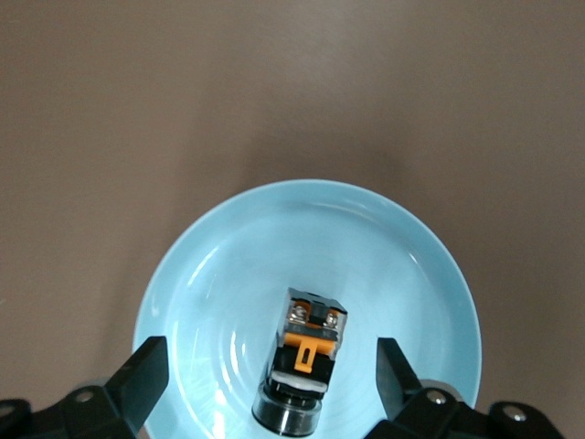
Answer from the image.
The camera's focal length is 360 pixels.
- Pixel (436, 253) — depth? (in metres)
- About 0.196 m.
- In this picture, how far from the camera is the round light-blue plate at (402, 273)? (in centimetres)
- 20.4 cm, roughly.
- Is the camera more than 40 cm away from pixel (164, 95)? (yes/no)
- no
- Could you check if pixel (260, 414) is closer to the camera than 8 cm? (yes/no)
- no
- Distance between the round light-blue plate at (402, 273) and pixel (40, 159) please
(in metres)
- Somewhere around 0.222 m.
